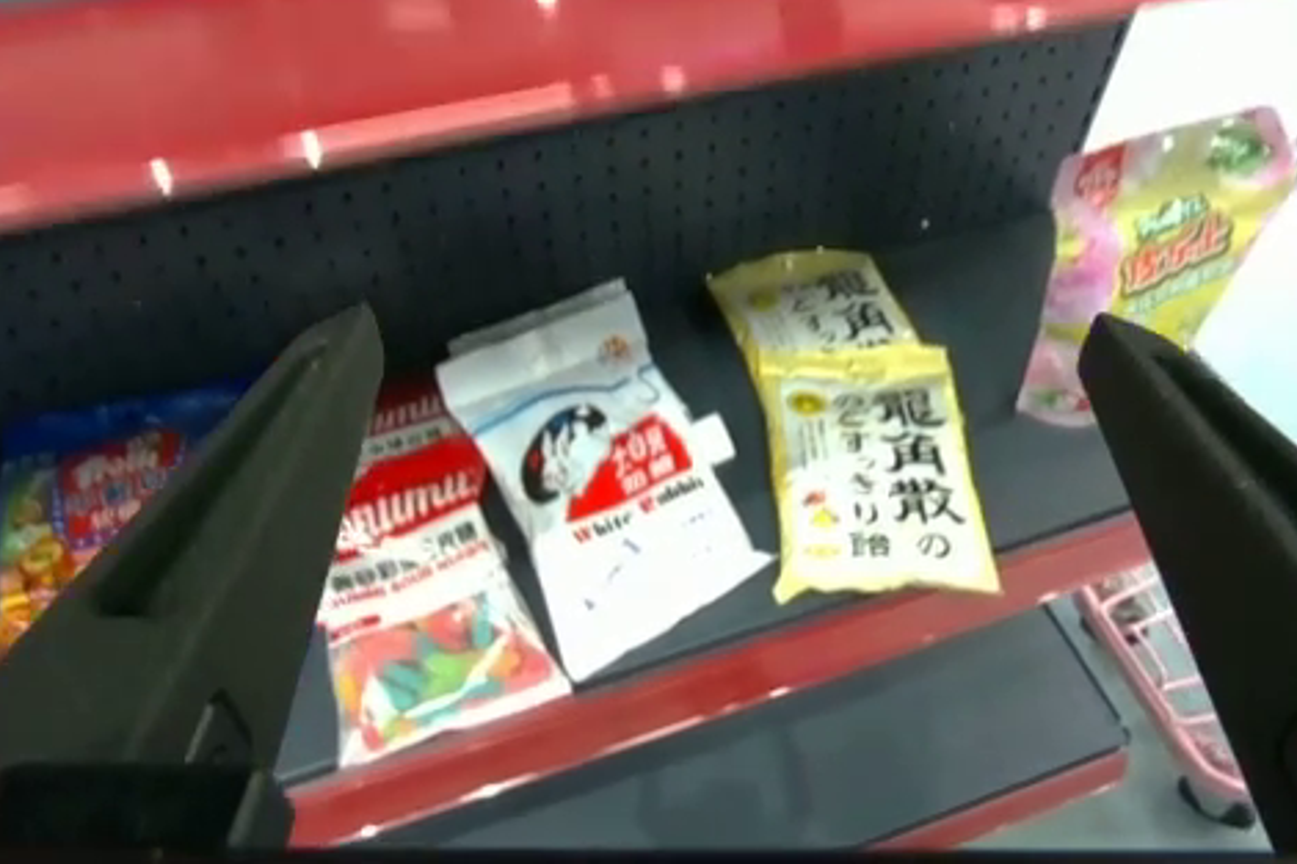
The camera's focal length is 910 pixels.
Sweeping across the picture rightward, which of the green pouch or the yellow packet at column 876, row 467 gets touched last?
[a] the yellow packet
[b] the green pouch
[b] the green pouch
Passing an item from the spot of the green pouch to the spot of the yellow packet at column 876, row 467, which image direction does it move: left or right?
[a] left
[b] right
[a] left
